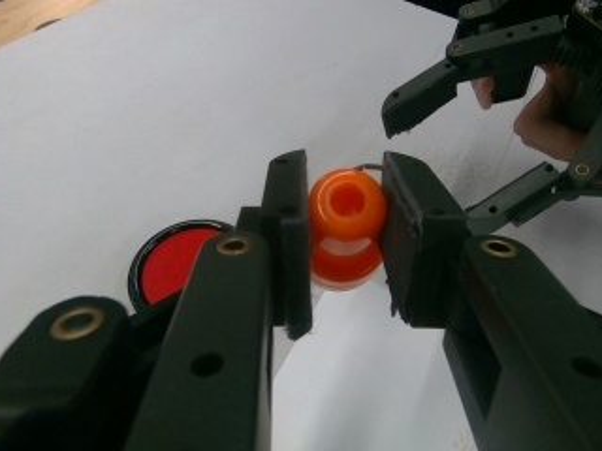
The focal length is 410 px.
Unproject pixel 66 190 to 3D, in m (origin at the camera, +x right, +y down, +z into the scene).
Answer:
(-0.143, -0.021, 0.254)

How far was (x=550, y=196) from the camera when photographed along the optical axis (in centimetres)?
15.9

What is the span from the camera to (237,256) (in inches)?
3.01

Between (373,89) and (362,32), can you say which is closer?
(373,89)

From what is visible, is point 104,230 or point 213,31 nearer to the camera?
point 104,230

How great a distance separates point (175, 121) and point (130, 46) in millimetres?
105

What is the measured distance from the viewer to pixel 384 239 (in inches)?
4.19

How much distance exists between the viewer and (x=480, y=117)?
13.21 inches

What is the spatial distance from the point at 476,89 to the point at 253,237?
0.18 meters

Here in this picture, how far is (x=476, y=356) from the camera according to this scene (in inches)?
3.01

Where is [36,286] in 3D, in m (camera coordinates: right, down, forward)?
(-0.137, 0.032, 0.216)

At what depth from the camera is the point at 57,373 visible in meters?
0.05

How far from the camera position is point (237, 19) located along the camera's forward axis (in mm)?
391

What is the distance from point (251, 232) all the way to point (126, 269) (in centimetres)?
16.5

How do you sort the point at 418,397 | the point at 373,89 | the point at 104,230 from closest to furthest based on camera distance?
the point at 418,397, the point at 104,230, the point at 373,89

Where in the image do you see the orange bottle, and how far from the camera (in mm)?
(347, 226), 104 mm

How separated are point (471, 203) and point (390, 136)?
0.355 feet

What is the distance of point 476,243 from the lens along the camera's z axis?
0.08 metres
